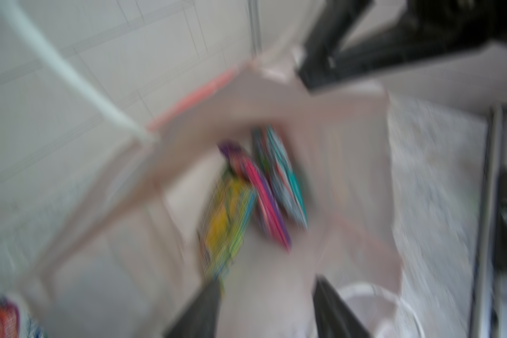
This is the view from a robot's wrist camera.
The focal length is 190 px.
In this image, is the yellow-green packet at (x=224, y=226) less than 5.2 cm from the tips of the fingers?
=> no
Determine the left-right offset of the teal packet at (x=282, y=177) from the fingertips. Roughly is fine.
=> Probably 2 cm right.
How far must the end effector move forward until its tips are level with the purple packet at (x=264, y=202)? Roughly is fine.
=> 16 cm or so.
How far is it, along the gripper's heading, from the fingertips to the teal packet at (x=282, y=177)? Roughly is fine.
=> 18 cm ahead.
